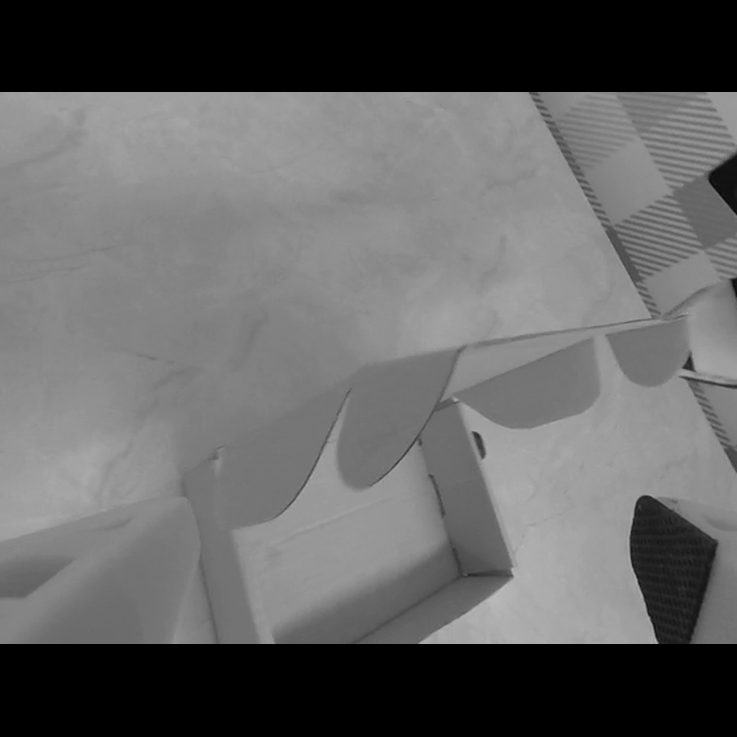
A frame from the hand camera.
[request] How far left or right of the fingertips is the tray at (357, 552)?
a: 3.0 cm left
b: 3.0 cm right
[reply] a
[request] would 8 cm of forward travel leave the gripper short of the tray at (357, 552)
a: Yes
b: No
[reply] a
